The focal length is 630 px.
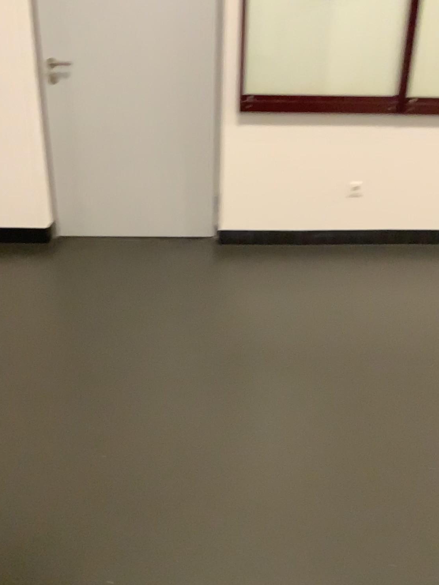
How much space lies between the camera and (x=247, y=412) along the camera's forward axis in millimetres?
2344

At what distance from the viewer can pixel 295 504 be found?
6.31 feet

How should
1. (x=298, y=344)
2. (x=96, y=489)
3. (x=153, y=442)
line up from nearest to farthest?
(x=96, y=489), (x=153, y=442), (x=298, y=344)

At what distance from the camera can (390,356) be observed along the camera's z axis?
274 centimetres

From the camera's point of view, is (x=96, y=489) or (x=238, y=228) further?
(x=238, y=228)

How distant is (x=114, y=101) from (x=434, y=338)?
218 centimetres

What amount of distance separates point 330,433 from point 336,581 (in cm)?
63

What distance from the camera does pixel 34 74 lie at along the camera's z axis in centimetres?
348

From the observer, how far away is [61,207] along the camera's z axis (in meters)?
3.87

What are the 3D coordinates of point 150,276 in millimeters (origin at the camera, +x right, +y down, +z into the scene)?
(-378, -90, 3457)

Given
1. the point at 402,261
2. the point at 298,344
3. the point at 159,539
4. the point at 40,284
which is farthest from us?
the point at 402,261

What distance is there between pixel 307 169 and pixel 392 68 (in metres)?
0.72

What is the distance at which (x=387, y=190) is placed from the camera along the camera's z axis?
150 inches

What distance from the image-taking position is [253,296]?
3.24 m

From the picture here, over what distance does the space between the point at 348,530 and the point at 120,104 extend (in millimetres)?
2688

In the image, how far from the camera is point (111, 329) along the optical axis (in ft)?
9.52

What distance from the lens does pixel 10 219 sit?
3.76 metres

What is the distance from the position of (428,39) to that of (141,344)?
2292mm

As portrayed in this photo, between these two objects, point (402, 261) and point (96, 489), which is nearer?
point (96, 489)

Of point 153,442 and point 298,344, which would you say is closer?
point 153,442

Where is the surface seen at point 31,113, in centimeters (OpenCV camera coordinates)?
(-105, -100, 353)

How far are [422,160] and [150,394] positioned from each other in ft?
7.57

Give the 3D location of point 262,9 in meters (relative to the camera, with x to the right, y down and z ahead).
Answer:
(0.23, -1.50, 3.33)
